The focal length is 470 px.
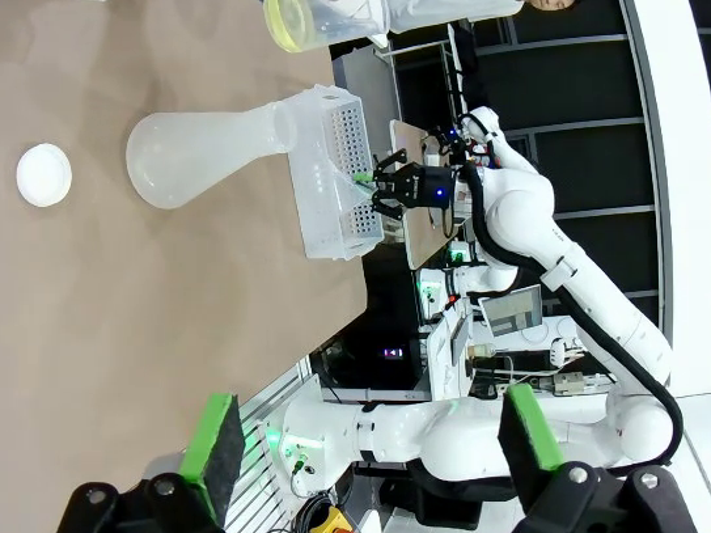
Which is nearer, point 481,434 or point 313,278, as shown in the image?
point 481,434

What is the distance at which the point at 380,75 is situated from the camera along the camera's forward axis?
170.87 inches

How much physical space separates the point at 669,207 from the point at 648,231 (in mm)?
354

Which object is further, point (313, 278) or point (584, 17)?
point (584, 17)

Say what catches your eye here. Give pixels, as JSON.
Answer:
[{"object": "beaker", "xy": [326, 3]}]

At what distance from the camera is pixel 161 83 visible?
1.585ft

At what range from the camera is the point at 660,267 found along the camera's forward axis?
4.01 metres

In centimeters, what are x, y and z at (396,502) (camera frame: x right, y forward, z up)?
(25.1, 277.9, -151.0)

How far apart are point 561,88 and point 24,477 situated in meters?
4.87

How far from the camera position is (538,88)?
13.846 ft

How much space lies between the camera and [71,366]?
0.35 metres

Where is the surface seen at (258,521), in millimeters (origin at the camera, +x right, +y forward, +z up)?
(-185, 790, -477)

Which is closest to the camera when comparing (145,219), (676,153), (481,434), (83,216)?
(83,216)

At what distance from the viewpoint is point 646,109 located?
12.496 feet

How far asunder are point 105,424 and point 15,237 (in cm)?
18.5

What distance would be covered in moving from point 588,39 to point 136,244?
15.868ft

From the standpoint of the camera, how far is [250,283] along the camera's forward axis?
0.63 m

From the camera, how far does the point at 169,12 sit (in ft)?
1.61
